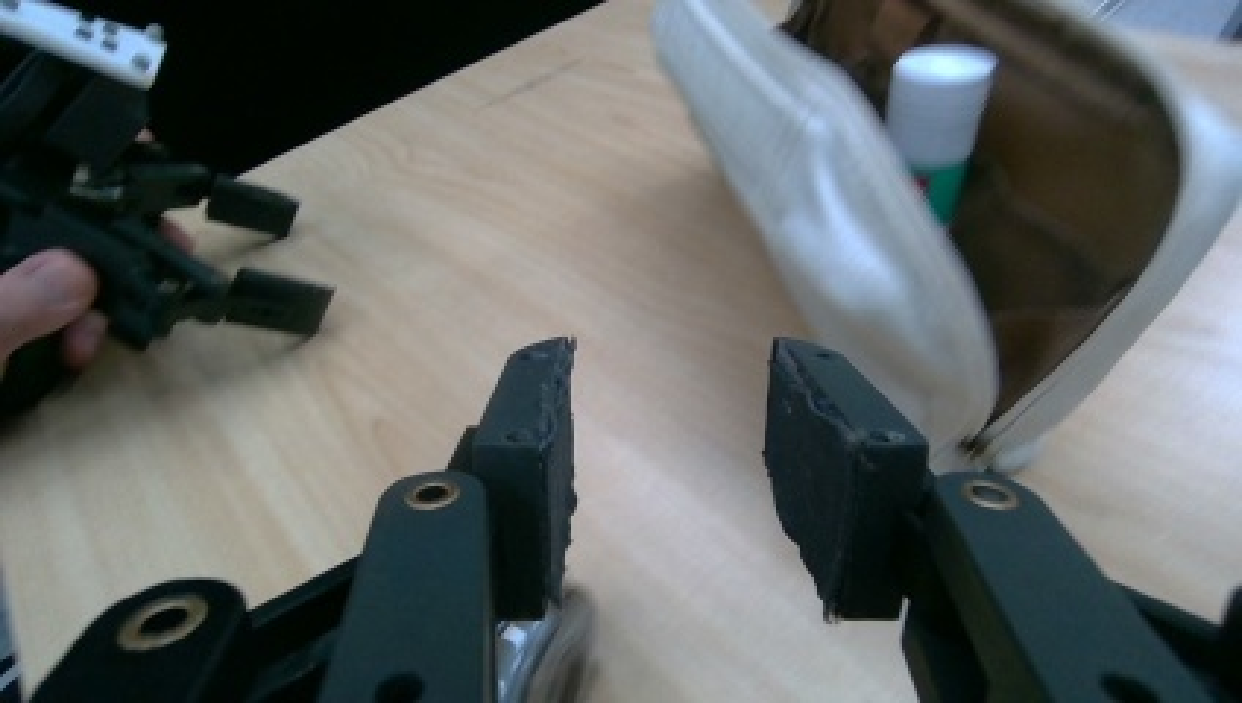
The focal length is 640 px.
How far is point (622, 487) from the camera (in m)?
0.210
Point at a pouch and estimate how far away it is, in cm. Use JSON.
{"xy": [915, 311], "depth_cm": 14.2}
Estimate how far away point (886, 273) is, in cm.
14.0
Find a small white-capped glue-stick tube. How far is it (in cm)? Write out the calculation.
Position in the image: (941, 71)
Endpoints: (887, 114), (974, 138)
Size in pixels = sqrt((974 - 887)^2 + (138 - 114)^2) = 90 px
Physical size: about 2.5 cm
Distance = focal length * physical size / size in pixels = 640 * 2.5 / 90 = 17.8 cm
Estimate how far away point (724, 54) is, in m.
0.188
